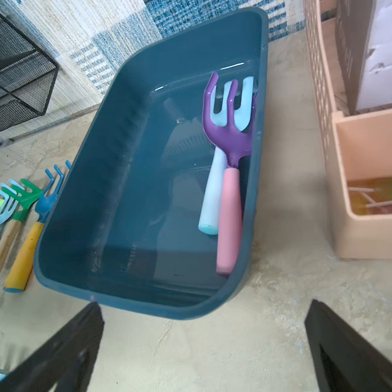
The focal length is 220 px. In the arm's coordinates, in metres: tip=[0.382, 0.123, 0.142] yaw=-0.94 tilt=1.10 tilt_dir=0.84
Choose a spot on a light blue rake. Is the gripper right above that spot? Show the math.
Light blue rake: at (213, 193)
Going straight down, the gripper lands at: (260, 338)
Offset right in the picture ≈ -0.029 m
Offset up in the picture ≈ 0.128 m
Picture right, in the arm's axes = (cos(yaw), sin(yaw)) = (cos(-0.94), sin(-0.94)) = (0.590, -0.808)
Picture up, in the arm's axes = (-sin(yaw), cos(yaw)) = (0.808, 0.590)
Move = offset right × picture right + offset up × picture up = -0.029 × (0.590, -0.808) + 0.128 × (0.808, 0.590) = (0.086, 0.099) m
New position = tip + move = (0.382, 0.123) + (0.086, 0.099) = (0.468, 0.222) m
Length of the move = √(0.086² + 0.099²) = 0.131 m
Lined up (within 0.02 m)? 0.131 ≥ 0.02, so no
